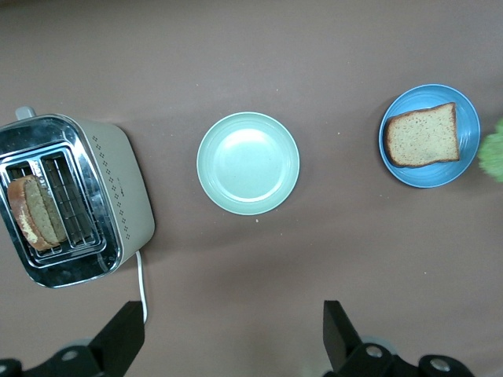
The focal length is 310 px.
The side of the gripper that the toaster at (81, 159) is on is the left.
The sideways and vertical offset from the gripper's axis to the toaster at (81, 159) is 234 mm left and 85 mm up.
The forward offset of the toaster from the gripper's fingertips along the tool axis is 271 mm.
